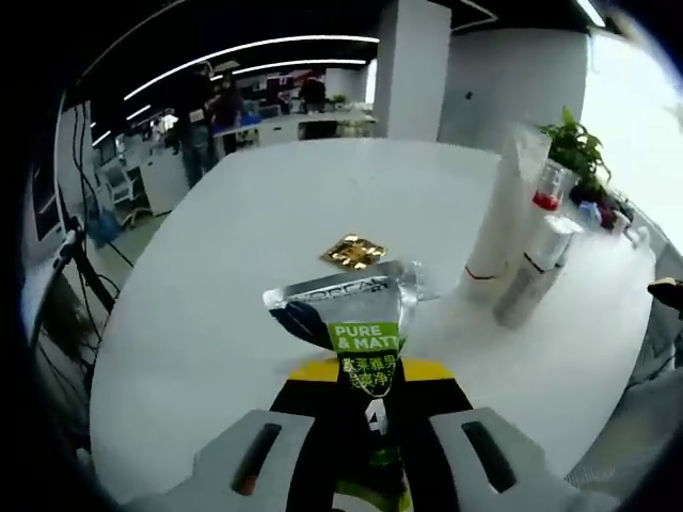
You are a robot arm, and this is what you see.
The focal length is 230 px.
Say the depth of the round white worktop seen at (267, 235). Give it in inches. Just the number. Answer: 12.3
Estimate how far from the lens the spot at (481, 256) is. Give it in inches. Just the number. Answer: 7.9
Which has the larger distance to the camera, the spot at (274, 337) or the spot at (446, 174)? Answer: spot at (446, 174)
Need the farther of the spot at (510, 400) and the spot at (264, 122) from the camera. Answer: spot at (264, 122)
